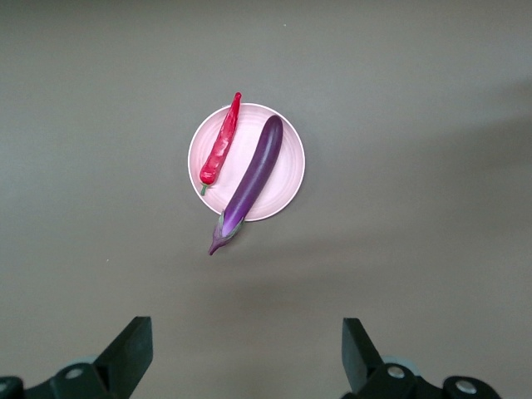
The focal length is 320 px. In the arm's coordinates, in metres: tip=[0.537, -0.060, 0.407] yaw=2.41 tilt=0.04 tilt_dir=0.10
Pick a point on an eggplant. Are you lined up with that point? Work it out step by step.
Eggplant: pixel (229, 224)
Going straight down, the gripper lands at: (269, 211)
Offset right in the image ≈ -0.064 m
Offset up in the image ≈ -0.014 m
Image right, in the arm's axes = (cos(yaw), sin(yaw)) = (cos(2.41), sin(2.41)) = (-0.744, 0.668)
Image up, in the arm's axes = (-sin(yaw), cos(yaw)) = (-0.668, -0.744)
Move = offset right * image right + offset up * image up = -0.064 * (-0.744, 0.668) + (-0.014) * (-0.668, -0.744) = (0.057, -0.032) m
New position = tip + move = (0.537, -0.060) + (0.057, -0.032) = (0.594, -0.092) m
Distance to move = sqrt(0.057^2 + (-0.032)^2) = 0.065 m
Lined up (within 0.02 m)? 0.065 >= 0.02, so no
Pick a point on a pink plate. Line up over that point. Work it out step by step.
Pink plate: pixel (283, 184)
Going straight down, the gripper lands at: (269, 211)
Offset right in the image ≈ 0.026 m
Offset up in the image ≈ 0.045 m
Image right, in the arm's axes = (cos(yaw), sin(yaw)) = (cos(2.41), sin(2.41)) = (-0.744, 0.668)
Image up, in the arm's axes = (-sin(yaw), cos(yaw)) = (-0.668, -0.744)
Move = offset right * image right + offset up * image up = 0.026 * (-0.744, 0.668) + 0.045 * (-0.668, -0.744) = (-0.049, -0.016) m
New position = tip + move = (0.537, -0.060) + (-0.049, -0.016) = (0.488, -0.076) m
Distance to move = sqrt((-0.049)^2 + (-0.016)^2) = 0.052 m
Lined up to begin with (within 0.02 m)? 0.052 >= 0.02, so no
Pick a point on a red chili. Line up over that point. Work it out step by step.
Red chili: pixel (209, 172)
Going straight down, the gripper lands at: (269, 211)
Offset right in the image ≈ -0.098 m
Offset up in the image ≈ 0.070 m
Image right, in the arm's axes = (cos(yaw), sin(yaw)) = (cos(2.41), sin(2.41)) = (-0.744, 0.668)
Image up, in the arm's axes = (-sin(yaw), cos(yaw)) = (-0.668, -0.744)
Move = offset right * image right + offset up * image up = -0.098 * (-0.744, 0.668) + 0.070 * (-0.668, -0.744) = (0.026, -0.118) m
New position = tip + move = (0.537, -0.060) + (0.026, -0.118) = (0.563, -0.178) m
Distance to move = sqrt(0.026^2 + (-0.118)^2) = 0.121 m
Lined up to begin with (within 0.02 m)? 0.121 >= 0.02, so no
